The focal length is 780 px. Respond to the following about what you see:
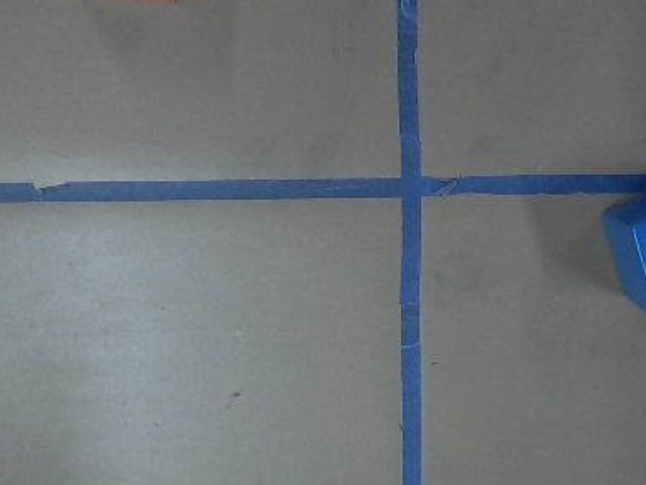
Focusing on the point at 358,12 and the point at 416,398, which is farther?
the point at 416,398

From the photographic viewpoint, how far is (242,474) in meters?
0.427

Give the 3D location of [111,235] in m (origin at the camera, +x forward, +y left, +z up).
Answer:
(0.411, 0.107, 0.003)

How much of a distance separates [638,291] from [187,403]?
239 millimetres

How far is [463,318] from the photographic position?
1.324ft

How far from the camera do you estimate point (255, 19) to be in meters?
0.388

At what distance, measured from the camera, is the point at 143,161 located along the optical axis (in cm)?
40.4

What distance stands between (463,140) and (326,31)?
0.086 meters

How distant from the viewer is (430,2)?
0.380 meters

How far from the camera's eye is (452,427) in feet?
1.357

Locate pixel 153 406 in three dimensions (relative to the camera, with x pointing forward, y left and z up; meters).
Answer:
(0.424, 0.089, -0.087)

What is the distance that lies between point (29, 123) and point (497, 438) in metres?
0.290

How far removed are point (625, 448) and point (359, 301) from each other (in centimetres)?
16.6

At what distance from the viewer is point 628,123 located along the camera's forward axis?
38.1cm

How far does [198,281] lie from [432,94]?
152 millimetres

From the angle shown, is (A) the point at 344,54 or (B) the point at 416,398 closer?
(A) the point at 344,54

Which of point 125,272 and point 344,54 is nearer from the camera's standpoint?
point 344,54

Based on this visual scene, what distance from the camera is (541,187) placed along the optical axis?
0.390 meters

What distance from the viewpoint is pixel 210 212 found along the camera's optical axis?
40.5cm

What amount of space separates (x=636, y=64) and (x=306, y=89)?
0.540 feet

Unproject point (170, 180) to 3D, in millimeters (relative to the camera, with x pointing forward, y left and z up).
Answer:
(404, 76, 31)
